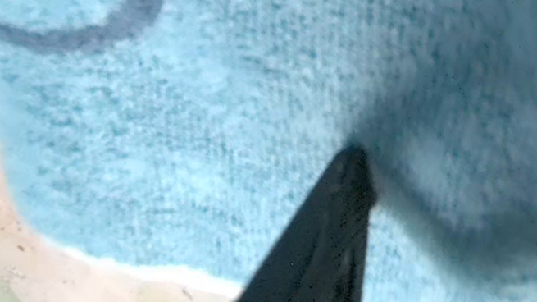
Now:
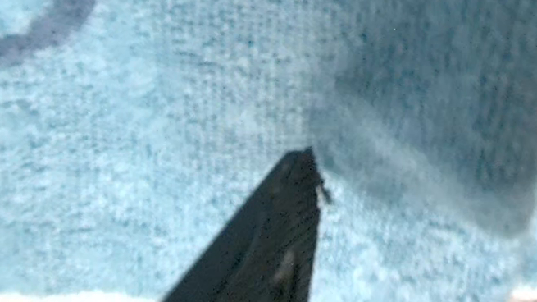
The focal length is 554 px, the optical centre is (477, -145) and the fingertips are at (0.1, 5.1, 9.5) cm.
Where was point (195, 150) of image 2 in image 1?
[272, 146]
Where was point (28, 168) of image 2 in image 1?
[112, 153]
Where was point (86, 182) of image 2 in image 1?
[164, 173]
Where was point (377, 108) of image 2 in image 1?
[446, 140]
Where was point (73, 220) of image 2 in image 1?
[156, 202]
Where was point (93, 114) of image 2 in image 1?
[168, 110]
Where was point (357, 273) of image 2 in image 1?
out of view
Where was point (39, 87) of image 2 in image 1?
[119, 77]
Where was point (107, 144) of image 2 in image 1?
[181, 142]
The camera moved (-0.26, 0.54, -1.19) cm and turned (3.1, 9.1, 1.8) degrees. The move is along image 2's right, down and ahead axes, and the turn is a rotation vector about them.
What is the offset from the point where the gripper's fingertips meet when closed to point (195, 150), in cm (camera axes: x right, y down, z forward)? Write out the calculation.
Same point in image 1: (272, 146)
Lens distortion: small
Without the rotation = (272, 146) rotated by (-3.1, -9.1, -1.8) degrees = (167, 218)
Parallax in y = 218 − 150 = 68 px
Pixels from centre = 218 − (-145) = 363 px
Depth = (focal length × move down − pixels from centre × move ahead) / parallax = (554 × 0.54 − 363 × (-1.19)) / 68 = (299.16 − (-431.97)) / 68 = 731.13 / 68 = 10.8 cm
Right of the camera ≈ -5.5 cm
Down from the camera ≈ 5.4 cm
Offset = (right, down, depth) − fingertips = (-5.5, 5.4, 10.8) − (0.1, 5.1, 9.5) = (-5.6, 0.3, 1.3) cm
Between the fingers? no
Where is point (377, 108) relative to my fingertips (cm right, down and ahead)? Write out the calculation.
Same point in image 1: (446, 140)
Lens distortion: small
Without the rotation = (446, 140) rotated by (-3.1, -9.1, -1.8) degrees = (364, 188)
Parallax in y = 188 − 108 = 80 px
Pixels from centre = 188 − (-145) = 333 px
Depth = (focal length × move down − pixels from centre × move ahead) / parallax = (554 × 0.54 − 333 × (-1.19)) / 80 = (299.16 − (-396.27)) / 80 = 695.43 / 80 = 8.7 cm
Right of the camera ≈ -1.6 cm
Down from the camera ≈ 3.7 cm
Offset = (right, down, depth) − fingertips = (-1.6, 3.7, 8.7) − (0.1, 5.1, 9.5) = (-1.7, -1.4, -0.8) cm
Between the fingers? maybe
